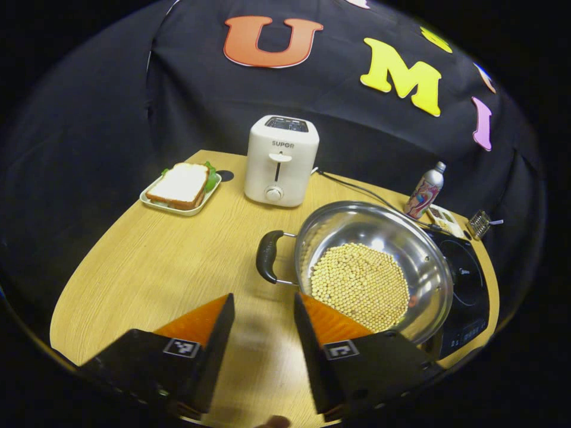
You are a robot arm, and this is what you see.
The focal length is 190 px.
the surface at (405, 199) distance from viewpoint: 50.9 centimetres
distance camera to the wooden table at (159, 279): 19.8 centimetres
the surface at (221, 214) range from camera: 31.9 centimetres
estimated 3D distance, the wooden table at (159, 279) to the surface at (390, 195): 59.4 centimetres
the surface at (156, 153) z distance from camera: 51.0 centimetres
depth difference (the surface at (410, 143) farther than the surface at (363, 242)): 21.9 centimetres
sensor-to-surface at (390, 195) distance: 50.7 centimetres
depth at the surface at (256, 301): 21.2 centimetres
